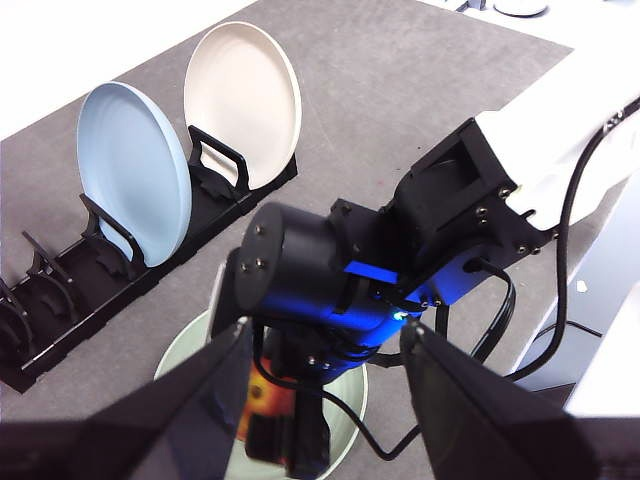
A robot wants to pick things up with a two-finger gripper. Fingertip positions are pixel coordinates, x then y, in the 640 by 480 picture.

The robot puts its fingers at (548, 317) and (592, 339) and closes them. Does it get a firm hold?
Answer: No

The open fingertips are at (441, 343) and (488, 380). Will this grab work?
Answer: No

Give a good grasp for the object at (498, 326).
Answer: [[474, 308], [524, 335]]

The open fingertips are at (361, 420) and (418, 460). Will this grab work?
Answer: No

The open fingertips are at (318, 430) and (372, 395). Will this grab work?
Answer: Yes

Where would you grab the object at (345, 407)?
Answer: [[364, 460], [384, 436]]

